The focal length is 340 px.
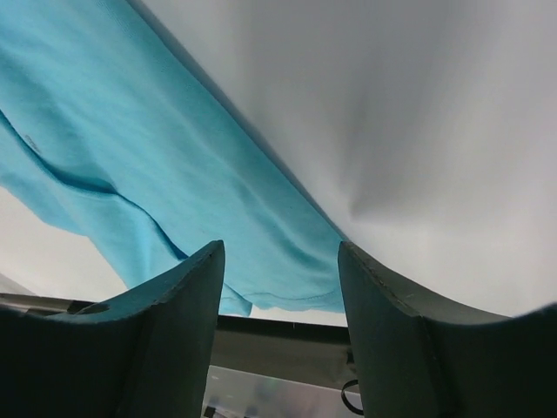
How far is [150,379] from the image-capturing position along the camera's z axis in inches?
2.97

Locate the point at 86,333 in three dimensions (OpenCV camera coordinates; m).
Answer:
(-0.030, 0.019, 0.052)

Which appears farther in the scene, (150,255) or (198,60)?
(150,255)

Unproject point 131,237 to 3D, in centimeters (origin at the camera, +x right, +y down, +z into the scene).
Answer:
(-9.8, 1.7, 22.0)

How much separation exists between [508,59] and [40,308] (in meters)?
0.61

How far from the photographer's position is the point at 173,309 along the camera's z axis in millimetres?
87

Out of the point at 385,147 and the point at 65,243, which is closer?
the point at 385,147

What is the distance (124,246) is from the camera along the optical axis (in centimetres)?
22.5

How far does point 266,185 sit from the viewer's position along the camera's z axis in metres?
0.15

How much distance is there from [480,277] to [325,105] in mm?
114

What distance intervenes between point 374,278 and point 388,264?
0.08 m

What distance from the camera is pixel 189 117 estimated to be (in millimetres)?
140

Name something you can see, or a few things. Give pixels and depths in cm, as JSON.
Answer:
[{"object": "cloth", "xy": [174, 157], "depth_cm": 15.9}]

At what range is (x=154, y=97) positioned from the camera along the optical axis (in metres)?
0.14

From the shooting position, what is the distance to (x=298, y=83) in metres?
0.12

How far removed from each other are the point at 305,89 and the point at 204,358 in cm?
9.9

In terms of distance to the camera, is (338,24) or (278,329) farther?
(278,329)

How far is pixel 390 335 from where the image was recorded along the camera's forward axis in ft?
0.27
